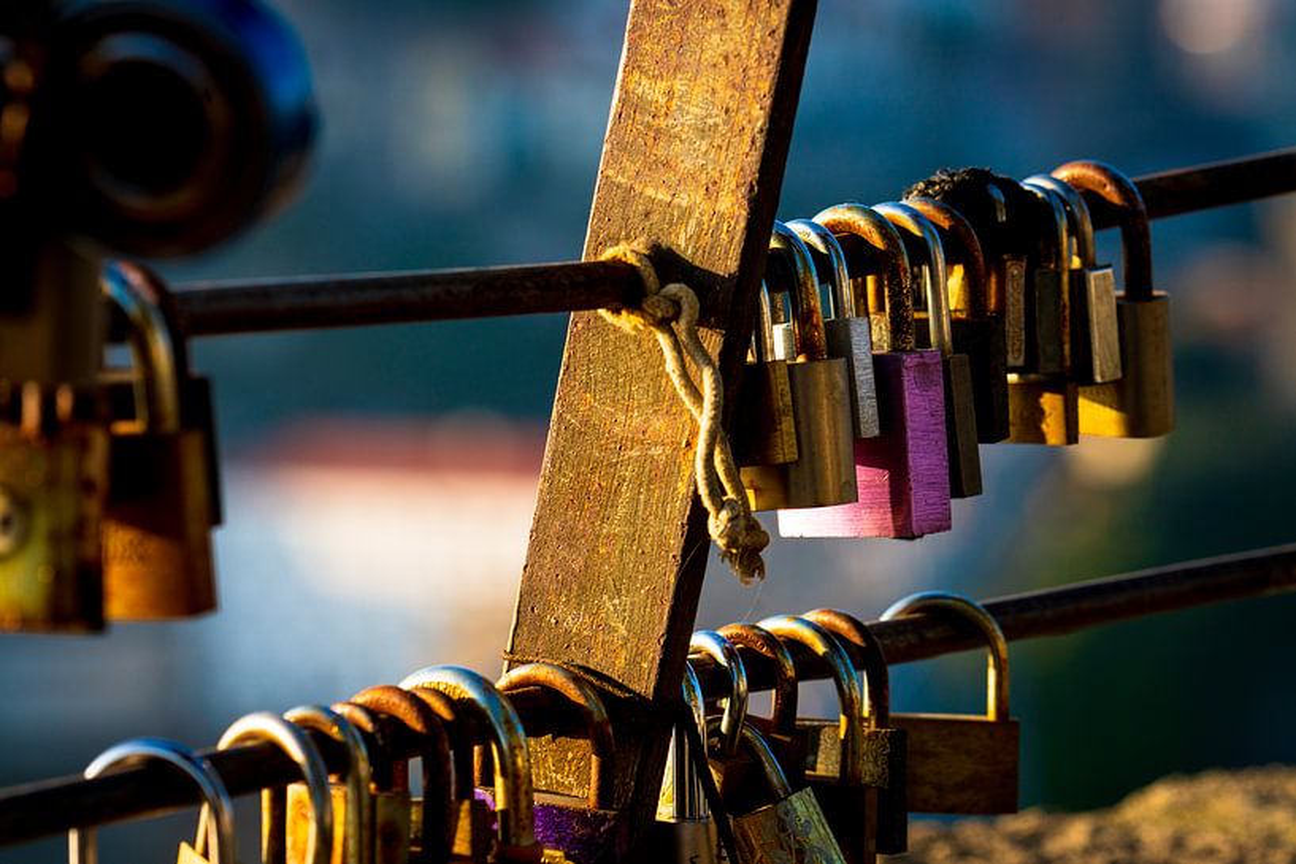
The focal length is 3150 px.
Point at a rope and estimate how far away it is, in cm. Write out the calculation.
Pixel: (705, 409)
Opposite edges: (638, 244), (755, 577)
Size in pixels = sqrt((755 - 638)^2 + (577 - 244)^2) = 353 px
Actual size ≈ 7.5 cm
Depth = focal length * actual size / size in pixels = 3150 * 7.5 / 353 = 66.9 cm
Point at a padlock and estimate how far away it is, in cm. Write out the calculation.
Pixel: (157, 466)
Opposite edges: (145, 270), (161, 619)
Size in pixels = sqrt((161 - 145)^2 + (619 - 270)^2) = 349 px
Actual size ≈ 6.2 cm
Depth = focal length * actual size / size in pixels = 3150 * 6.2 / 349 = 56.0 cm
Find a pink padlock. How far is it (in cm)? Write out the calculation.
Pixel: (903, 411)
Opposite edges: (884, 217), (890, 535)
Size in pixels = sqrt((890 - 884)^2 + (535 - 217)^2) = 318 px
Actual size ≈ 7.4 cm
Depth = focal length * actual size / size in pixels = 3150 * 7.4 / 318 = 73.3 cm
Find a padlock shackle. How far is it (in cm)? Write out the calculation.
Pixel: (500, 741)
Opposite edges: (454, 666), (535, 844)
Size in pixels = sqrt((535 - 454)^2 + (844 - 666)^2) = 196 px
Actual size ≈ 4.0 cm
Depth = focal length * actual size / size in pixels = 3150 * 4.0 / 196 = 64.3 cm
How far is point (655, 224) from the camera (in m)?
0.696
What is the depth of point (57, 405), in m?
0.540
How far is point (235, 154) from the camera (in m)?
0.485
